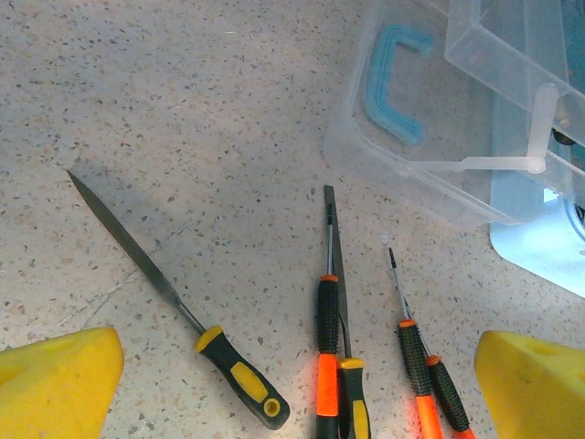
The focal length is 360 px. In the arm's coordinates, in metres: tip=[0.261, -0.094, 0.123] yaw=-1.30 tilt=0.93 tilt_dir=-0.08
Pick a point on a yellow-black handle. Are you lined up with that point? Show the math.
Yellow-black handle: at (249, 383)
Spot straight below the gripper: (215, 354)
Offset right in the image ≈ 0.018 m
Offset up in the image ≈ -0.014 m
Image right, in the arm's axes = (cos(yaw), sin(yaw)) = (cos(-1.30), sin(-1.30)) = (0.267, -0.964)
Image up, in the arm's axes = (-sin(yaw), cos(yaw)) = (0.964, 0.267)
Move = offset right · image right + offset up · image up = 0.018 · (0.267, -0.964) + (-0.014) · (0.964, 0.267) = (-0.009, -0.021) m
New position = tip + move = (0.261, -0.094) + (-0.009, -0.021) = (0.252, -0.115) m
Distance to move = √((-0.009)² + (-0.021)²) = 0.023 m
Lined up (within 0.02 m)? 0.023 ≥ 0.02, so no
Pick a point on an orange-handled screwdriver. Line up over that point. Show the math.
Orange-handled screwdriver: at (327, 301)
Spot straight below the gripper: (215, 354)
Offset right in the image ≈ 0.066 m
Offset up in the image ≈ 0.031 m
Image right, in the arm's axes = (cos(yaw), sin(yaw)) = (cos(-1.30), sin(-1.30)) = (0.267, -0.964)
Image up, in the arm's axes = (-sin(yaw), cos(yaw)) = (0.964, 0.267)
Move = offset right · image right + offset up · image up = 0.066 · (0.267, -0.964) + 0.031 · (0.964, 0.267) = (0.048, -0.055) m
New position = tip + move = (0.261, -0.094) + (0.048, -0.055) = (0.309, -0.149) m
Distance to move = √(0.048² + (-0.055)²) = 0.073 m
Lined up already (within 0.02 m)? 0.073 ≥ 0.02, so no
